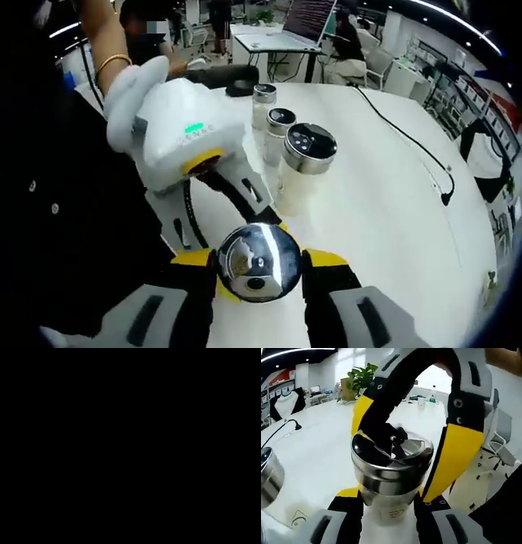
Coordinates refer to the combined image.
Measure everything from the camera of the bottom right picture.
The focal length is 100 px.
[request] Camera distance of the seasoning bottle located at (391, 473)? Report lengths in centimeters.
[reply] ~5.5 cm
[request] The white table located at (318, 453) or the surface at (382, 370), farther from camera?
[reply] The white table located at (318, 453)
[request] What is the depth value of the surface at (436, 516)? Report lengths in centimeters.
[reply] ~5.4 cm
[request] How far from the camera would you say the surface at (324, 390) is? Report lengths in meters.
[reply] ~2.521 m
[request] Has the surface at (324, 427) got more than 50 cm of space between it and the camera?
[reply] No
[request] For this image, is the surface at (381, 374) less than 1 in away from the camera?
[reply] No
